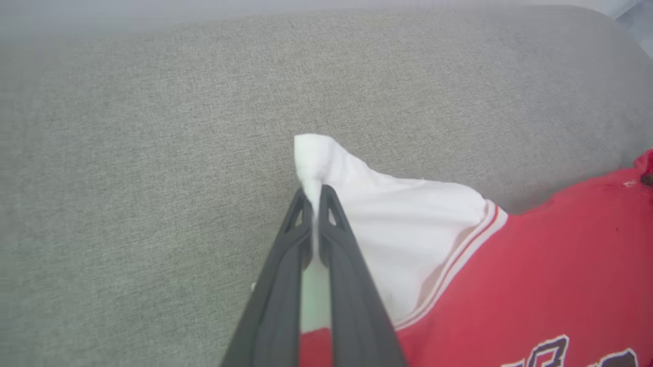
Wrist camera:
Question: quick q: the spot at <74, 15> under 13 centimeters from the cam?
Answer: No

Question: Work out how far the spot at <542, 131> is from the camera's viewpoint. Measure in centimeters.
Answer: 24.7

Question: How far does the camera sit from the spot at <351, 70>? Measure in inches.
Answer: 9.4

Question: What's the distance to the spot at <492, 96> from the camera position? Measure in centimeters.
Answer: 25.3

